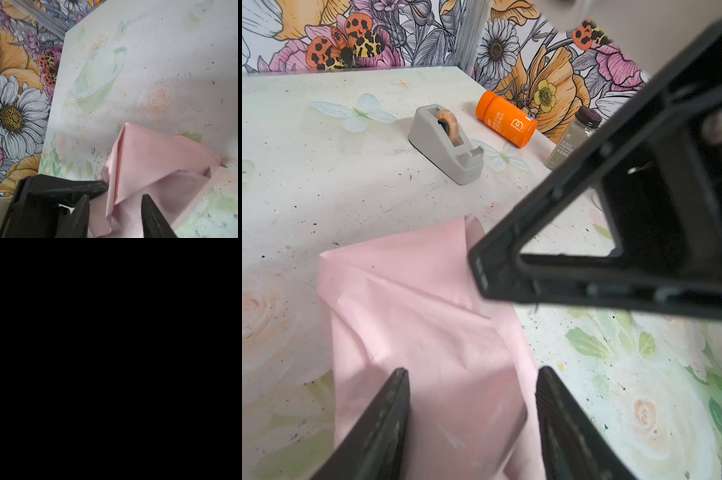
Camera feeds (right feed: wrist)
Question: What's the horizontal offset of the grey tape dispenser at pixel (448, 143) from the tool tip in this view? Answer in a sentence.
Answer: It comes to 34mm left.

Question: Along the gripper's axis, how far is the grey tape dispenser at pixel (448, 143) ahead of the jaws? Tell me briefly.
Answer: Estimated 332mm.

